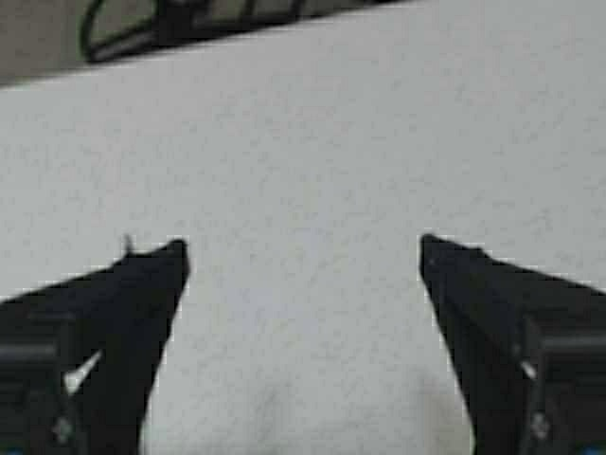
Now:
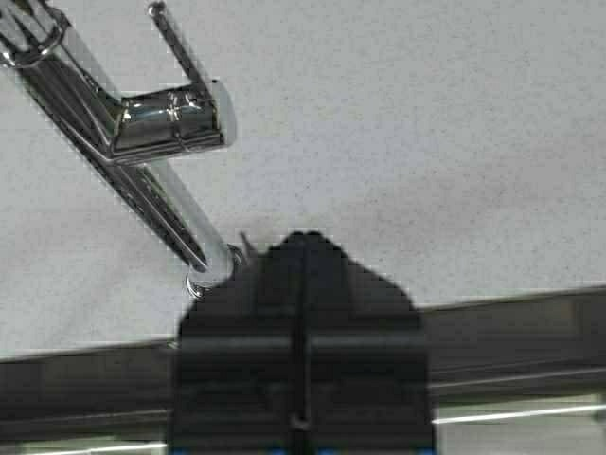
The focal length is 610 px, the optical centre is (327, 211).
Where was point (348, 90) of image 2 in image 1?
[294, 242]
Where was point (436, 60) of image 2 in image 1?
[399, 202]
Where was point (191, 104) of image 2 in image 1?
out of view
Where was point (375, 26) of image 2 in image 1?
[324, 153]
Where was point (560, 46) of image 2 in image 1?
[546, 186]
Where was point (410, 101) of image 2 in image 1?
[369, 260]
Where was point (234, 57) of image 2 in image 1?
[155, 192]
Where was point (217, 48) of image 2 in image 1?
[135, 179]
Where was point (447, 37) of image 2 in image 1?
[411, 170]
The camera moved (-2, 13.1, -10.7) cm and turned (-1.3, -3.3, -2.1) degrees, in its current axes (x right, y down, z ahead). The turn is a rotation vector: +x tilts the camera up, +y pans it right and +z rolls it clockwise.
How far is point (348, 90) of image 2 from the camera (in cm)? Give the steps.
Same point in image 1: (294, 242)
Lens distortion: small
Without the rotation = (294, 242) rotated by (1.3, 3.3, 2.1) degrees = (328, 228)
Disparity in y = 228 - 90 = 138 px
Pixels from centre = 228 - 211 = 17 px
Depth = (focal length × move down - pixels from centre × move ahead) / disparity = (610 × 13.1 - 17 × (-10.7)) / 138 = (7991 - (-181.9)) / 138 = 8172.9 / 138 = 59.2 cm
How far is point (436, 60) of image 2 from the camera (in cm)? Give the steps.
Same point in image 1: (399, 202)
Lens distortion: small
Without the rotation = (399, 202) rotated by (1.3, 3.3, 2.1) degrees = (435, 191)
Disparity in y = 191 - 60 = 131 px
Pixels from centre = 191 - 211 = -20 px
Depth = (focal length × move down - pixels from centre × move ahead) / disparity = (610 × 13.1 - (-20) × (-10.7)) / 131 = (7991 - 214) / 131 = 7777 / 131 = 59.4 cm
